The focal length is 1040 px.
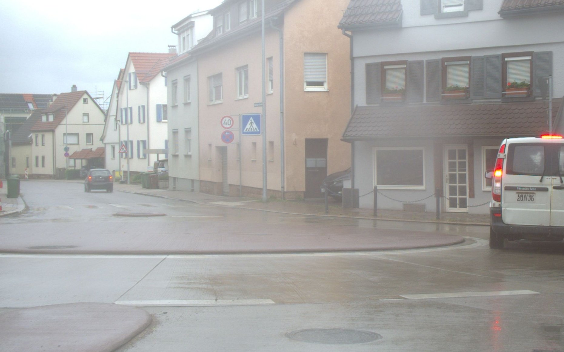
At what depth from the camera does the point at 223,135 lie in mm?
49705

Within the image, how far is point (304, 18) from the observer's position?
1508 inches

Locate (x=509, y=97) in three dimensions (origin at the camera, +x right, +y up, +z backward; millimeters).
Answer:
(6307, 2164, -28741)

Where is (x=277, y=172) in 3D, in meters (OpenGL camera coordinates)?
(-0.16, 0.14, -40.51)

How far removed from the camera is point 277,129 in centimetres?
4053

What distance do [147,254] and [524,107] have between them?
16.2 metres

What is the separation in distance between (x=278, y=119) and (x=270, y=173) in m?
2.53

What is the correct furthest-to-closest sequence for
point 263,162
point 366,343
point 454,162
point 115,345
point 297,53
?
1. point 263,162
2. point 297,53
3. point 454,162
4. point 366,343
5. point 115,345

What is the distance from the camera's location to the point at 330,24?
38.6m

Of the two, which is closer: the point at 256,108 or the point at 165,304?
the point at 165,304

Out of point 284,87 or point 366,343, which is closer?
point 366,343

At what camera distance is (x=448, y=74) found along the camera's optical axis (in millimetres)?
29791

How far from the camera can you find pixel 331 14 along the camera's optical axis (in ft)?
127

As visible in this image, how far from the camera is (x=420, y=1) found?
30.3 metres

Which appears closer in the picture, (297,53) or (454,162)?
(454,162)

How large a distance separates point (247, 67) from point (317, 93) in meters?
7.44

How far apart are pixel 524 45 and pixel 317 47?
11.4 m

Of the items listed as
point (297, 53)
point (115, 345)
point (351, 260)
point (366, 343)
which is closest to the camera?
point (115, 345)

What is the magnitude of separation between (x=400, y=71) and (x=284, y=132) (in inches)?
373

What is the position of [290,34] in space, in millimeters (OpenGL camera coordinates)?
(327, 5185, -38317)

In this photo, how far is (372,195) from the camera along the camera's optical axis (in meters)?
31.6

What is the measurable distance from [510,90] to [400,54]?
374cm

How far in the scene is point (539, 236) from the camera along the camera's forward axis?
52.3 feet
